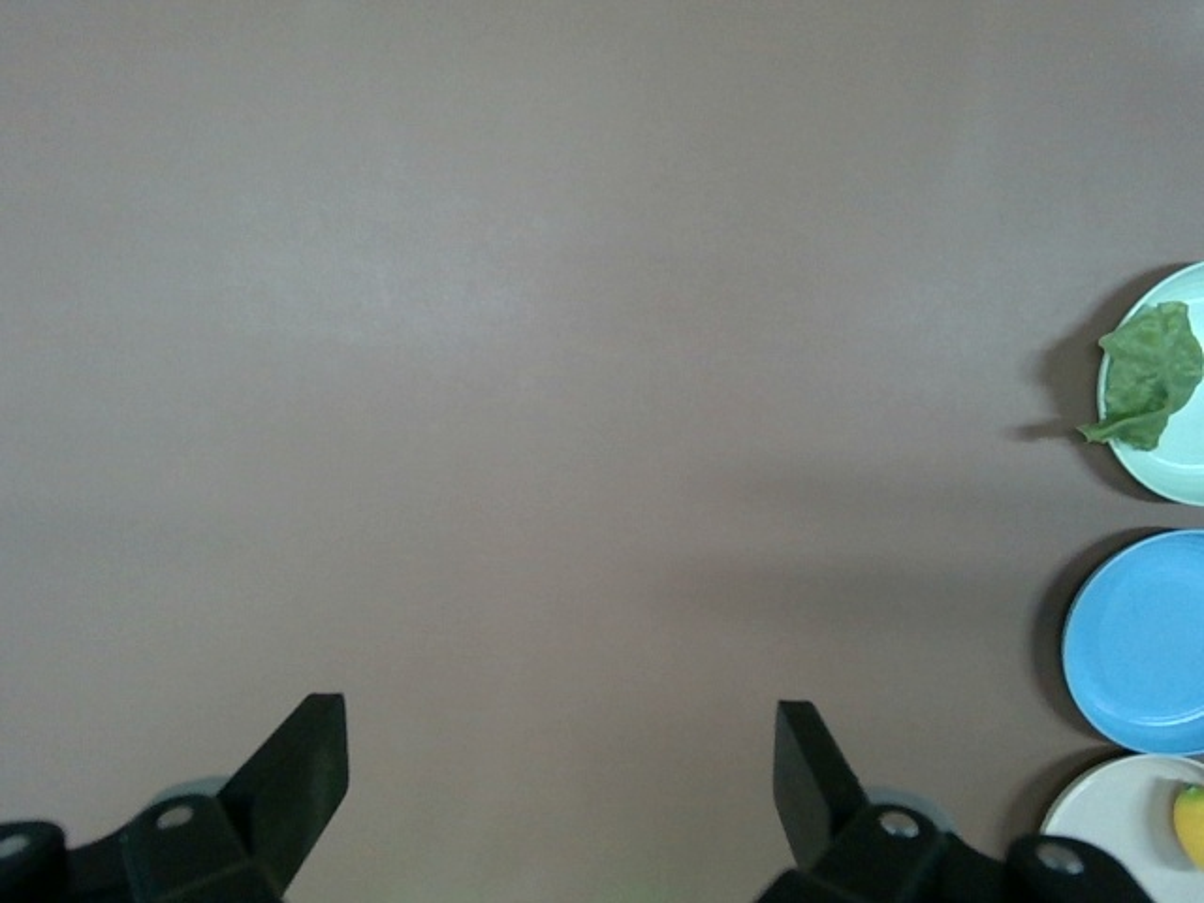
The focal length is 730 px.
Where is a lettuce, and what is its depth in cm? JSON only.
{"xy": [1148, 373], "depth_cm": 56.7}
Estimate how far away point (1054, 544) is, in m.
0.614
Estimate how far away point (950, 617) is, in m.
0.623
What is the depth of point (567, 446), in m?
0.605
